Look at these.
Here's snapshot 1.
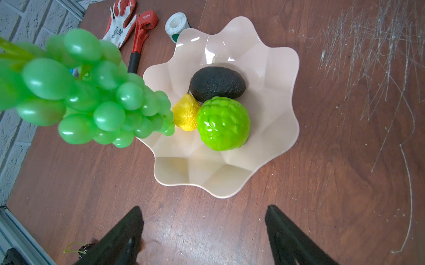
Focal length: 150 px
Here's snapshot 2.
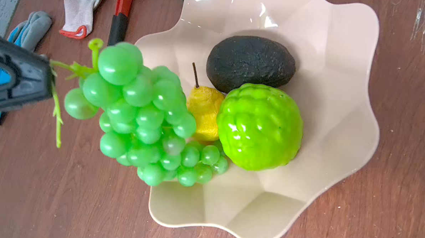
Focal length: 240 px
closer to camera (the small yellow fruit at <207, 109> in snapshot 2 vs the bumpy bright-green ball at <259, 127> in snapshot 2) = bumpy bright-green ball
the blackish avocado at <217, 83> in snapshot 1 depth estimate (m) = 0.223
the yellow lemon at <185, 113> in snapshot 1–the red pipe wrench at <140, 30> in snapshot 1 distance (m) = 0.299
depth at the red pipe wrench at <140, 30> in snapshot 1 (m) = 0.387
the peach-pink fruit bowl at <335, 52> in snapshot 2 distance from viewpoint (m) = 0.215
